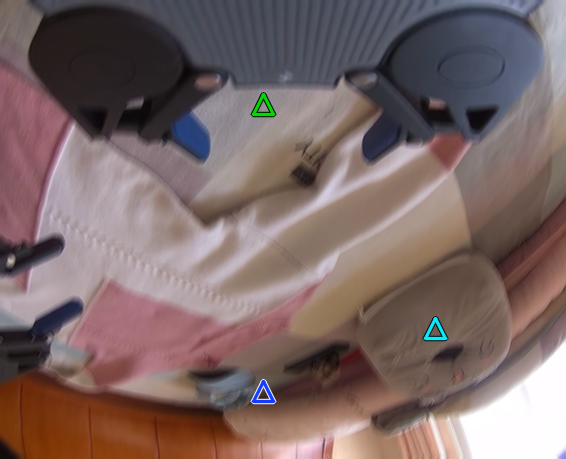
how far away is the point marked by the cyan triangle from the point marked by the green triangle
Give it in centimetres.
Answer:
Best guess: 44 cm.
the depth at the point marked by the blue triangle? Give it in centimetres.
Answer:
77 cm.
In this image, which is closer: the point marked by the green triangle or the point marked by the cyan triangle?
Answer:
Closer: the point marked by the green triangle
